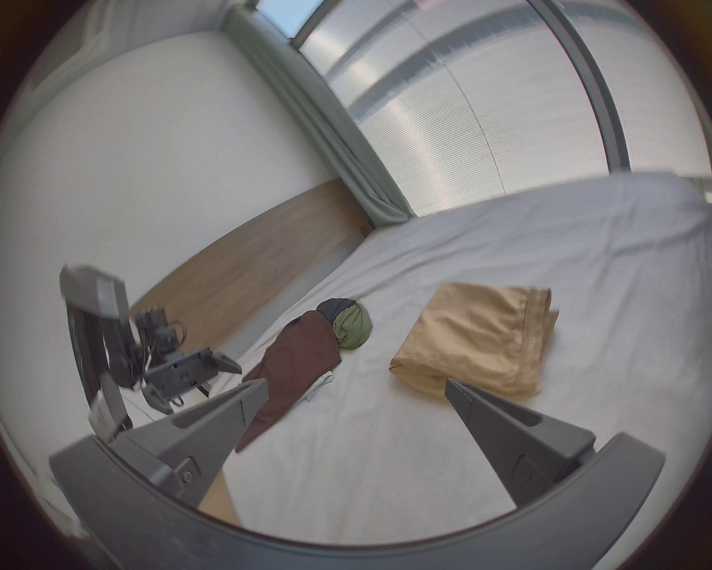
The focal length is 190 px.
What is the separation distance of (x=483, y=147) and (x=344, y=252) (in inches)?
41.11

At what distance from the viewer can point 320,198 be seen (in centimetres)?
116.7

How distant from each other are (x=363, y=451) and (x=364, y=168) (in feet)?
4.411

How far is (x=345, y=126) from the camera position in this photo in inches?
38.58

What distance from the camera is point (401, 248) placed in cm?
83.1

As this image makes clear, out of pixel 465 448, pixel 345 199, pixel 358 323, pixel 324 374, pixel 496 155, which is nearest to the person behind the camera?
pixel 465 448

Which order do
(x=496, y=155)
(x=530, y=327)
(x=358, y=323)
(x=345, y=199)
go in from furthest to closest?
(x=345, y=199) → (x=496, y=155) → (x=358, y=323) → (x=530, y=327)

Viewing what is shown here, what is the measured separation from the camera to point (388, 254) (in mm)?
855

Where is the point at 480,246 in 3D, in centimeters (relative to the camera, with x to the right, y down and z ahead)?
(39.1, -12.1, 52.9)

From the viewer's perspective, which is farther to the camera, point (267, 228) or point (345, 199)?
point (345, 199)

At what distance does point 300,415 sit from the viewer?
0.362 m

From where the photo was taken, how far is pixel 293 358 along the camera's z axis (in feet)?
1.559

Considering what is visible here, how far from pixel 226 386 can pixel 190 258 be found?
1.889ft

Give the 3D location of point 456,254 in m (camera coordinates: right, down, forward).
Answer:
(0.324, -0.098, 0.567)

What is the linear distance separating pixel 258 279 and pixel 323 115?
110.6 centimetres

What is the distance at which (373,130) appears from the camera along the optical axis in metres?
1.020

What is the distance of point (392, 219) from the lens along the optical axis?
1228 mm

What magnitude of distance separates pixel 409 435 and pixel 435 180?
125.0cm

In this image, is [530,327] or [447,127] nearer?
[530,327]

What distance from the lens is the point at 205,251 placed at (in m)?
0.742

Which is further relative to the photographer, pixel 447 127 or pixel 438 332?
pixel 447 127

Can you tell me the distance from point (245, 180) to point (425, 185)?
3.547 ft

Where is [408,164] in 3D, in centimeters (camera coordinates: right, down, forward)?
(33.2, -75.5, 106.3)
